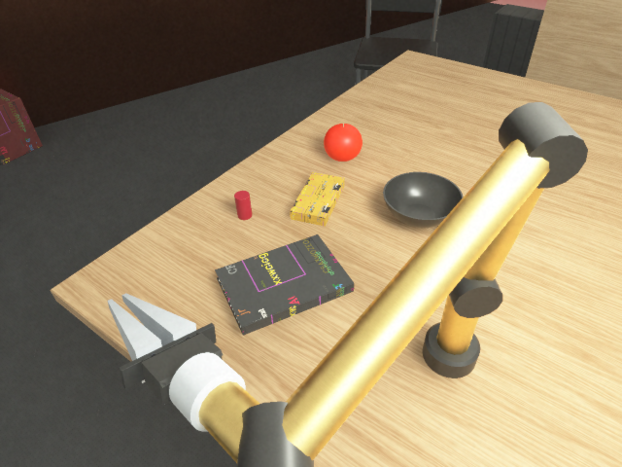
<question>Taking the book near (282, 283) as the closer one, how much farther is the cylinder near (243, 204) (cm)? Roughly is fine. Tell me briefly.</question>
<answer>12 centimetres more distance.</answer>
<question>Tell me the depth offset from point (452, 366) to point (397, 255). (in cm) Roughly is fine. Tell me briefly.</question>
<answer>19 centimetres, approximately.</answer>
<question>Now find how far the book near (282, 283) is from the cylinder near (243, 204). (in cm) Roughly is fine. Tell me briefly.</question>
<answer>It's about 19 centimetres.</answer>
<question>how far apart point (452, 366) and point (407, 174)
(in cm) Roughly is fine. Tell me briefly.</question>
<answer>~40 centimetres</answer>
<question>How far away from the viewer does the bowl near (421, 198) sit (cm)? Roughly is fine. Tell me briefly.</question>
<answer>Looks like 89 centimetres.</answer>
